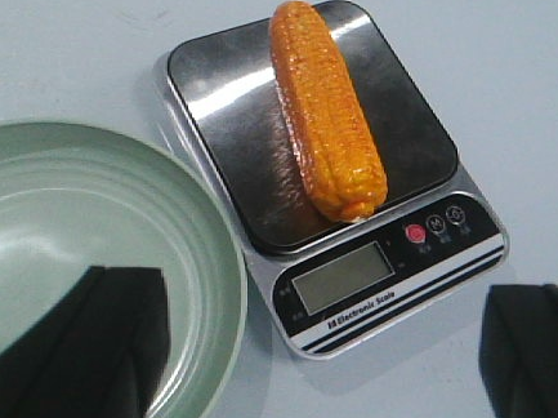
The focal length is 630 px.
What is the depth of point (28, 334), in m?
0.089
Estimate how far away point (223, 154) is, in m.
0.339
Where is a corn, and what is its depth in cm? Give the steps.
Location: (333, 143)
Endpoints: (286, 123), (357, 99)
Span in pixels = √((357 − 286)² + (123 − 99)²) = 75 px
True span ≈ 4.0 cm
Distance = focal length × true span ÷ span in pixels = 630 × 4.0 ÷ 75 = 33.6 cm
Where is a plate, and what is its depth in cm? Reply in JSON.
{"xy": [26, 203], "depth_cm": 33.6}
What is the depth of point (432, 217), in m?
0.365
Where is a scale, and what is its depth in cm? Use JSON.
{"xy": [335, 283], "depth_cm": 33.5}
